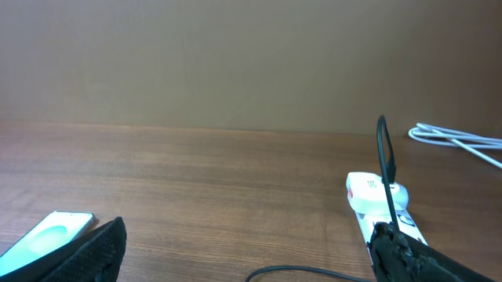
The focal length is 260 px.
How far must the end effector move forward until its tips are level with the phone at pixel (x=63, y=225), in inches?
7.2 inches from the fingertips.
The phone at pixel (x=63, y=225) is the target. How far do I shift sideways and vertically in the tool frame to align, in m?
It's 0.246 metres to the left and 0.171 metres down.
